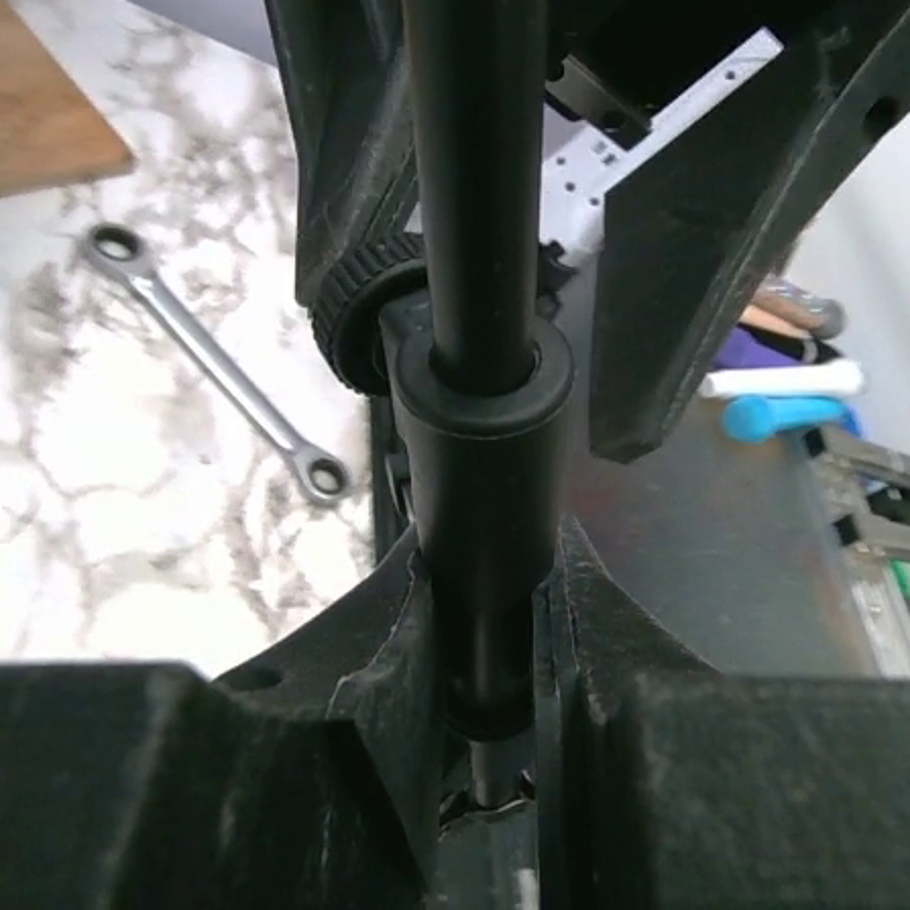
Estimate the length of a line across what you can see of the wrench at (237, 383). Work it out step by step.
Real size ≈ 23.3 cm
Endpoints: (93, 228), (343, 496)
Size in the image = √((343 - 93)² + (496 - 228)²) = 367 px
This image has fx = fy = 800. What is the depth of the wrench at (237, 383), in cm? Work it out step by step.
Depth = focal length · real size / size in the image = 800 · 23.3 / 367 = 50.8 cm
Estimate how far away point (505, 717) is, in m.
0.119
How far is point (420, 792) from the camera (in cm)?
8.6
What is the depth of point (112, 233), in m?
0.510
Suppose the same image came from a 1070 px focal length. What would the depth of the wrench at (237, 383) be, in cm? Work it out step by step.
Depth = focal length · real size / size in the image = 1070 · 23.3 / 367 = 67.9 cm
